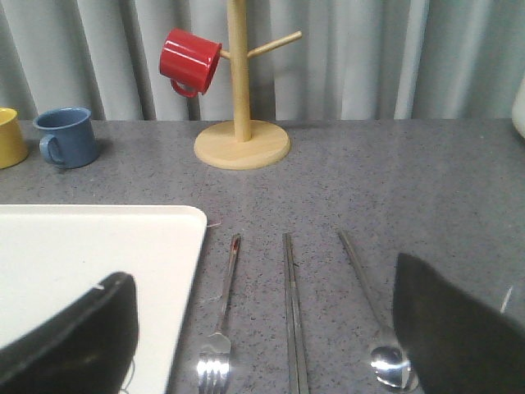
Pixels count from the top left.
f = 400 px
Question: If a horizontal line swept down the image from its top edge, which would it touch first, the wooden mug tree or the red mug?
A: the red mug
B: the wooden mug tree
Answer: A: the red mug

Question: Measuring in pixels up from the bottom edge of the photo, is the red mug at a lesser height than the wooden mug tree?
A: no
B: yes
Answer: A: no

